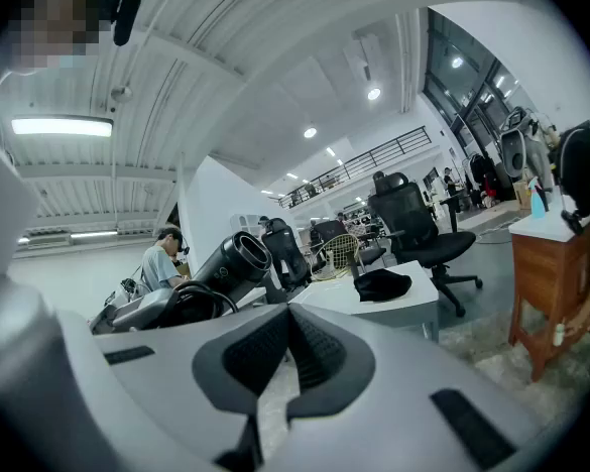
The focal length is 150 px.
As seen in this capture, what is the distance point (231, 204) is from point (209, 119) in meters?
2.21

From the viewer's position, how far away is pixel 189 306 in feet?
0.42

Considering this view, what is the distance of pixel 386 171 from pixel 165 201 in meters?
6.90

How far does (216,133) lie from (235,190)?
2264 mm

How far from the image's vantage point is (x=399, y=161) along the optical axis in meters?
4.69

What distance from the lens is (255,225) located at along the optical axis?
381.0cm

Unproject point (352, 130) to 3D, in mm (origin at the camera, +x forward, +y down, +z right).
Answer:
(5371, -4373, 2438)

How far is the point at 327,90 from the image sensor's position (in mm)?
3517

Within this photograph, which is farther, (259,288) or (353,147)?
(353,147)

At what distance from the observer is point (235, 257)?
153mm

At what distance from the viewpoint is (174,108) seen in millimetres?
1167

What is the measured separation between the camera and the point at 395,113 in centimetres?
430.8

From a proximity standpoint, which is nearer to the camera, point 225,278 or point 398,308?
point 225,278

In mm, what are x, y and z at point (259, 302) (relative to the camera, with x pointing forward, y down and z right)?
(1421, 656, -345)

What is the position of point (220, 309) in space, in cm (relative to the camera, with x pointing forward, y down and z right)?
(14.6, 8.0, -8.0)

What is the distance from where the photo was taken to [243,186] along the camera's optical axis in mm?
4127

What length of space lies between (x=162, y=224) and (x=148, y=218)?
41.8 cm

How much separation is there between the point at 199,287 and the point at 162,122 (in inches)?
95.24

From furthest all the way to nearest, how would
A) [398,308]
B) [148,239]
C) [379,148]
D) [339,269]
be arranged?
[379,148] → [148,239] → [339,269] → [398,308]

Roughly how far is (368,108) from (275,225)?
612.6cm

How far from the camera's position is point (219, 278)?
0.15 m

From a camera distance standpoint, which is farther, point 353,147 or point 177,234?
point 353,147

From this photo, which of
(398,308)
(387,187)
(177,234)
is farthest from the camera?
(387,187)
